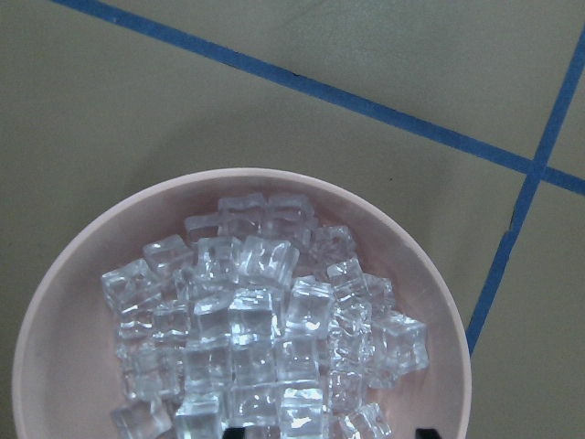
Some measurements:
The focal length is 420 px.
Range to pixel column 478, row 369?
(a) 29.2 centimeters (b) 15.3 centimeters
a
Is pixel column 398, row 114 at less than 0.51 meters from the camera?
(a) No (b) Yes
b
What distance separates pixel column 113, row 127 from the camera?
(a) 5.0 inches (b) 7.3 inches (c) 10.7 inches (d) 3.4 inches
c
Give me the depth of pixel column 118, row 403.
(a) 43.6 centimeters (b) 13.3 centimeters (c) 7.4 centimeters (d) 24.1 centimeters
d
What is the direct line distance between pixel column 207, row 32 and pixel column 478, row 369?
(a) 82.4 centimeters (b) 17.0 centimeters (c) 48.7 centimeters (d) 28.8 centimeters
d
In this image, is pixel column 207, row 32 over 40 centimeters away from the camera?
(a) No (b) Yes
a
